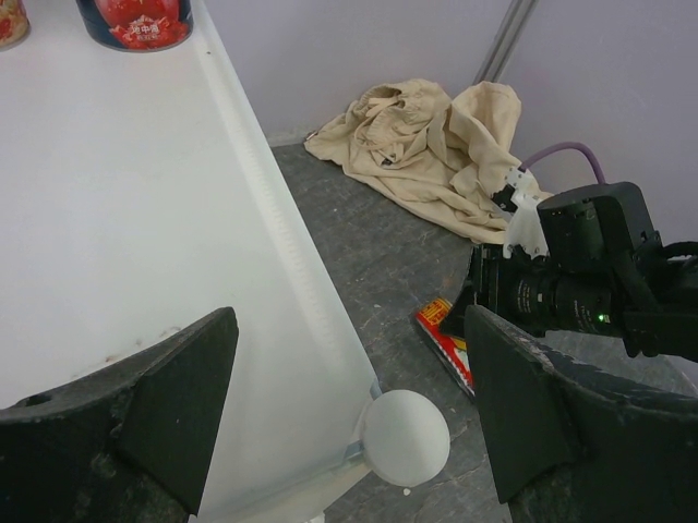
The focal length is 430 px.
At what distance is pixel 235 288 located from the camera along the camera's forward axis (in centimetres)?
19.5

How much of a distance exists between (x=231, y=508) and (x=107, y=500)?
0.278 ft

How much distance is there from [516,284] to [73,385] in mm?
369

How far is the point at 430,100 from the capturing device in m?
0.716

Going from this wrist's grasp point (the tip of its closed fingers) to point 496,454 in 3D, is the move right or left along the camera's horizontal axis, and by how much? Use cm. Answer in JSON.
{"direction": "right", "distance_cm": 4.1}

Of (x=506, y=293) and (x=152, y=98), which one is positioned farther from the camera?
(x=506, y=293)

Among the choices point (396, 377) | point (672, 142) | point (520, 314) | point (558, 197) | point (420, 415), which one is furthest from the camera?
point (672, 142)

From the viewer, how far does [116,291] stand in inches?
7.23

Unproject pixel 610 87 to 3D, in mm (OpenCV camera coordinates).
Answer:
(398, -271, 660)

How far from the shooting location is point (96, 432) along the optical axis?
0.067 m

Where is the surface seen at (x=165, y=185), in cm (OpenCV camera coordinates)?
(-10.0, -4.0, 22.3)

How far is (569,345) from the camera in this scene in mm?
607

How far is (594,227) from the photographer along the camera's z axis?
309 mm

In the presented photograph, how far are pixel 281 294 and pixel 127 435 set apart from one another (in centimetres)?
12.1

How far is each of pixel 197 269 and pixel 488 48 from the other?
2.607 feet

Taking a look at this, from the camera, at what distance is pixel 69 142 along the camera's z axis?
0.230 meters

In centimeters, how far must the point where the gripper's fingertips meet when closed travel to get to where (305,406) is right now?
4.7

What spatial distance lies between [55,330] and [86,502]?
12.8cm

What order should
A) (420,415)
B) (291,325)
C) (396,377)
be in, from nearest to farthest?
(420,415), (291,325), (396,377)

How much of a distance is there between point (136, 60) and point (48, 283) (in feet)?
0.586

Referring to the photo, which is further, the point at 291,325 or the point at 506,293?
the point at 506,293

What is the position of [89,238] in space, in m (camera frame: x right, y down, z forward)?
(-0.124, -0.011, 0.197)

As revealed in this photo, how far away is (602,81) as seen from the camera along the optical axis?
66.7 centimetres

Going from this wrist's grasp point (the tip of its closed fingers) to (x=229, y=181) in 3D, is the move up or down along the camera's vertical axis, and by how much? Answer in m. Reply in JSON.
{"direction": "up", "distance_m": 0.063}

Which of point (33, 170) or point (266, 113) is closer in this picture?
point (33, 170)

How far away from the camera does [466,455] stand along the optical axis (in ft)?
1.573

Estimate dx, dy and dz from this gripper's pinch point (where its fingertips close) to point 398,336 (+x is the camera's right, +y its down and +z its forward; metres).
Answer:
(0.058, 0.079, 0.405)
